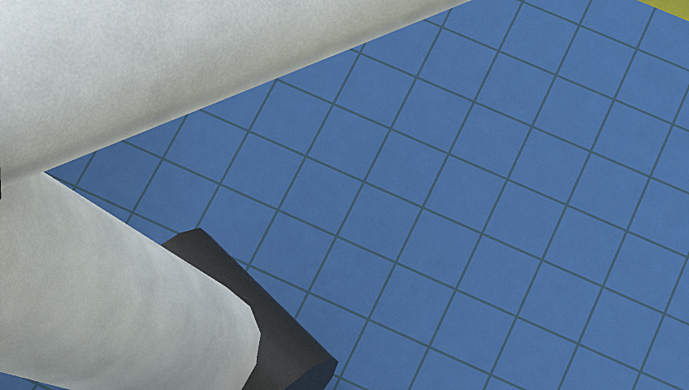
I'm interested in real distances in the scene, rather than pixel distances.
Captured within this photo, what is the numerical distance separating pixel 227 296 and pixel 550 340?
0.894ft

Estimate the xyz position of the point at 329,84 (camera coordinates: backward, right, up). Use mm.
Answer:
(-883, -8, 62)

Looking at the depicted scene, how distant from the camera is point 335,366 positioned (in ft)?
2.21

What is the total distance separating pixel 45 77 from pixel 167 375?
24.2 centimetres

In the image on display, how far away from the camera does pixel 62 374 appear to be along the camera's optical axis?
0.47 metres

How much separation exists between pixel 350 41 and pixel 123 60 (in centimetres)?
7.1

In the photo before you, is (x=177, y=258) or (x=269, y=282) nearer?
(x=177, y=258)

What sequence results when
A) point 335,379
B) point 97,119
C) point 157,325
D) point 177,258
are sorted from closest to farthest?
1. point 97,119
2. point 157,325
3. point 177,258
4. point 335,379

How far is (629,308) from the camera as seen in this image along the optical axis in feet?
2.75

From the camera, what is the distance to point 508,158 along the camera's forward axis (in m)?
0.87

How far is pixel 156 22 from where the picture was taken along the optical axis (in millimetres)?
324

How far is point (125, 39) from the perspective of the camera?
320 mm

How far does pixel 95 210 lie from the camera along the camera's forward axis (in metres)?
0.46

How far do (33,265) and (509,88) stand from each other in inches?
20.78

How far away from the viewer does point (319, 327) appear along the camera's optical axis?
0.83 m

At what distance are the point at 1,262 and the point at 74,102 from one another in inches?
2.73

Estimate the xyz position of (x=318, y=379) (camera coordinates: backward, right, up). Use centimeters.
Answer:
(-66.6, -1.1, -7.7)

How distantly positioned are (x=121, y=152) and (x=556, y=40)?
251 mm

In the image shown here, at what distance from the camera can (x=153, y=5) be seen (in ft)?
1.06

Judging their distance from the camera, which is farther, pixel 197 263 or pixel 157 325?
pixel 197 263

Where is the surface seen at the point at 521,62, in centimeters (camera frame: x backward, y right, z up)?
(-89.0, 9.9, 7.4)

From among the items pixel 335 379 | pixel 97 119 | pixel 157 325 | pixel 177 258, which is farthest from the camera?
pixel 335 379
